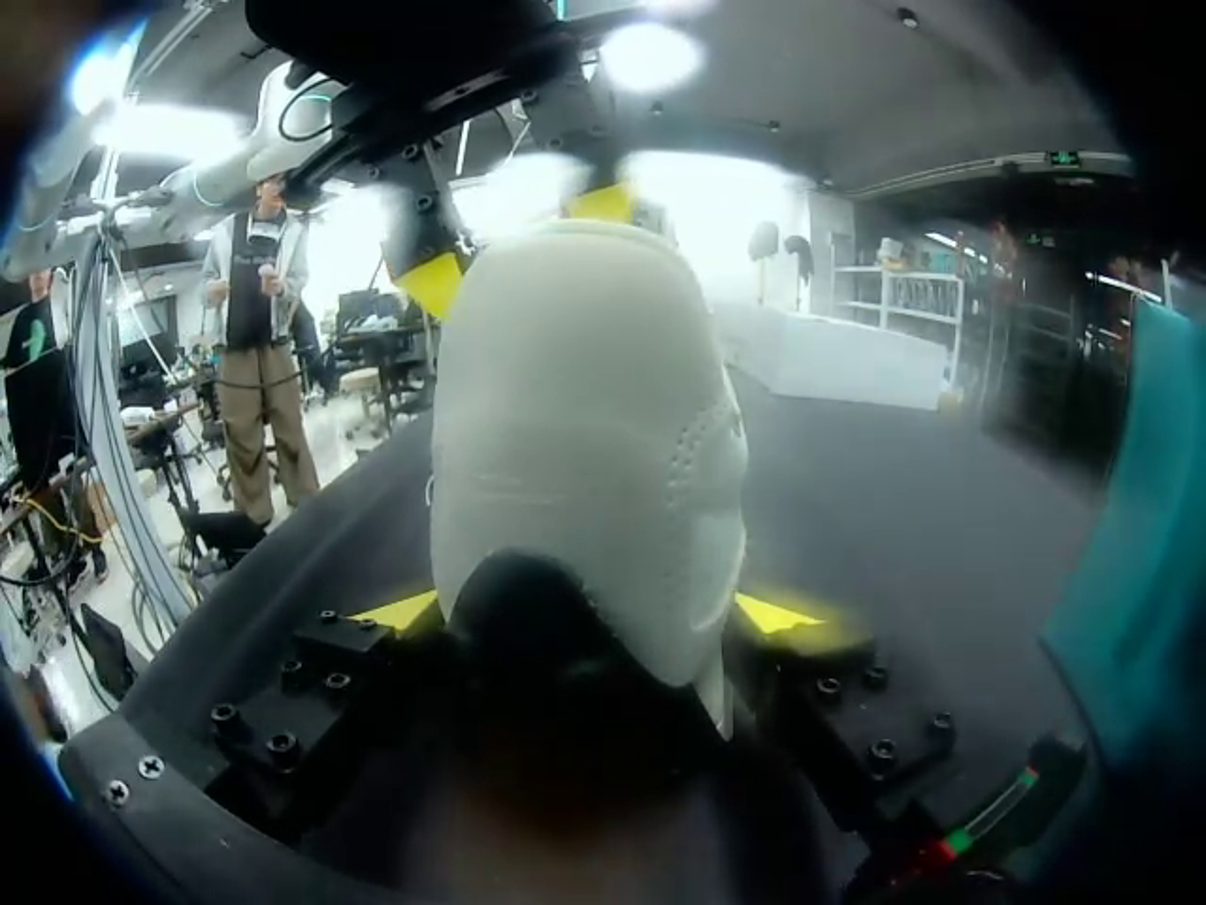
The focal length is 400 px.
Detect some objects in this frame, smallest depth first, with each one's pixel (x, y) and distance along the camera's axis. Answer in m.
- white box: [798, 355]; 0.418 m
- office chair: [362, 381]; 2.419 m

